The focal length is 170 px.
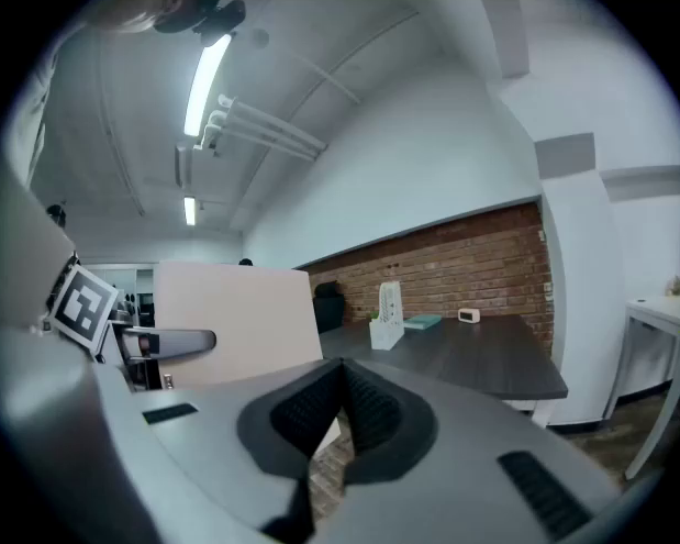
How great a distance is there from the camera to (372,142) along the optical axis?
131.9cm

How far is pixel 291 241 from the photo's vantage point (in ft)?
7.57

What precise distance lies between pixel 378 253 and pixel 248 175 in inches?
109.15

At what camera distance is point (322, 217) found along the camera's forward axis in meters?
1.82

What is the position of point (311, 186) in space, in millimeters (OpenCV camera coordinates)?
(-372, -1105, 1987)

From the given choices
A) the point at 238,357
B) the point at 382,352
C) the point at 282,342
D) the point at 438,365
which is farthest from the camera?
the point at 382,352

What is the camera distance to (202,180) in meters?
2.33

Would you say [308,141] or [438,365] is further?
[308,141]

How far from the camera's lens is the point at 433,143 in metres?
0.94

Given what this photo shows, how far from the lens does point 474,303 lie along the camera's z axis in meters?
0.91

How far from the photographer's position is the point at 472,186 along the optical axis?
0.80 m

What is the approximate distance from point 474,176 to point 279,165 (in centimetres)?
268.3

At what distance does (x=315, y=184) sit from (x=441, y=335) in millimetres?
2027

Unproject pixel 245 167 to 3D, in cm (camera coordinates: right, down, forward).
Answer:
(-163.3, -179.7, 237.3)

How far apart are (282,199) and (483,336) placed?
295.9 cm

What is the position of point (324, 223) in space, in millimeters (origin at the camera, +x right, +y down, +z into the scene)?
(-171, -535, 1787)

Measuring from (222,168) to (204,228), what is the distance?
2.44 meters

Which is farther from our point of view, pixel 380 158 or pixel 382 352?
pixel 380 158

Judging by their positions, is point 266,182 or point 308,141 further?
point 266,182

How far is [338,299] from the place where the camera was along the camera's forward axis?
1635mm

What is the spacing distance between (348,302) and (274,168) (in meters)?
2.49

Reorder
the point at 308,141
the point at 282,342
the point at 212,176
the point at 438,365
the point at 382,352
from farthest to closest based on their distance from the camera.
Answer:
the point at 212,176 > the point at 308,141 > the point at 382,352 > the point at 438,365 > the point at 282,342

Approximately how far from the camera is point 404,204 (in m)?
1.14
